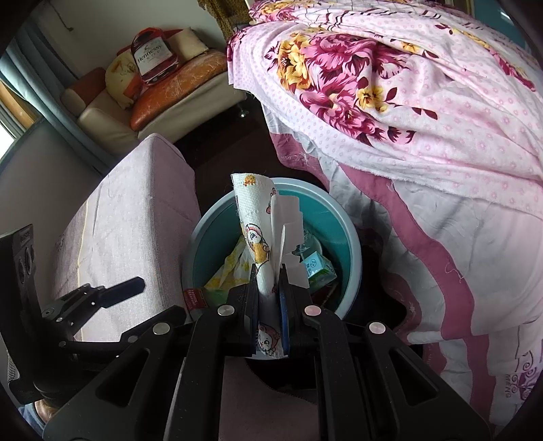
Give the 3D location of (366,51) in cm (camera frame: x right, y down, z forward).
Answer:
(11.2, -19.1, 16.1)

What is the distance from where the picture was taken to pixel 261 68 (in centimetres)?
35.0

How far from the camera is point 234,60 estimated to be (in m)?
0.455

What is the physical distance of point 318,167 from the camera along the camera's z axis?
507mm

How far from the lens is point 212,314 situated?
0.075m

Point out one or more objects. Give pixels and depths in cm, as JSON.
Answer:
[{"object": "bin", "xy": [339, 217], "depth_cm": 23.4}, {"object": "white cartoon-print face mask", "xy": [258, 224], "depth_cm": 11.0}]

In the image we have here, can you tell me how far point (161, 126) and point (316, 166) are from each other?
2.875 ft

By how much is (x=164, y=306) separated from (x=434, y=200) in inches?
11.67

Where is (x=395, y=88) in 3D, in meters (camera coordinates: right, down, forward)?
(0.123, -0.127, 0.144)

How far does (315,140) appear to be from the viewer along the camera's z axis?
0.287m

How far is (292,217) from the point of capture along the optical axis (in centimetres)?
14.2

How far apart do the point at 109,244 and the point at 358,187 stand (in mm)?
416

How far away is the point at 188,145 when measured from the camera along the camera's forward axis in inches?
47.76

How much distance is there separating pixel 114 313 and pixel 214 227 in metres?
0.204

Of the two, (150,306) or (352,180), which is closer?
(150,306)

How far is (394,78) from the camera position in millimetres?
144

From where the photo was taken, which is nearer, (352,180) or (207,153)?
(352,180)

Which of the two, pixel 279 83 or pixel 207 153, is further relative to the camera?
pixel 207 153
